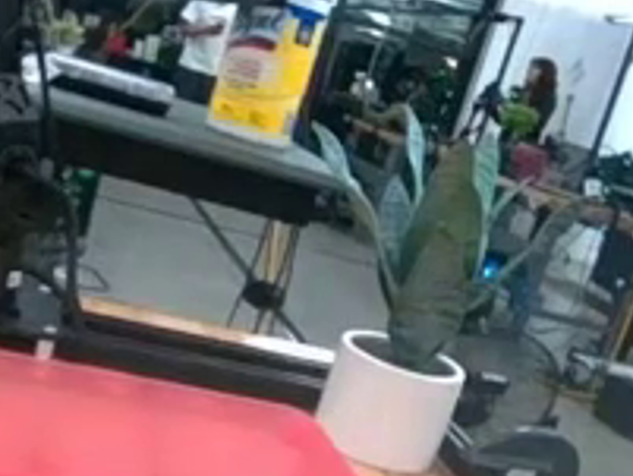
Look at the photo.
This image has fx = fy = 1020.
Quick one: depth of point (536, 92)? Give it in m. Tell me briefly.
4.75 metres from the camera.
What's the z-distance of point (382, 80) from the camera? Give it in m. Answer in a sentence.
The depth is 5.05 metres.
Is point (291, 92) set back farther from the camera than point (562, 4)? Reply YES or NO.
NO.
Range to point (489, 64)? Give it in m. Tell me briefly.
About 4.95 metres from the camera.
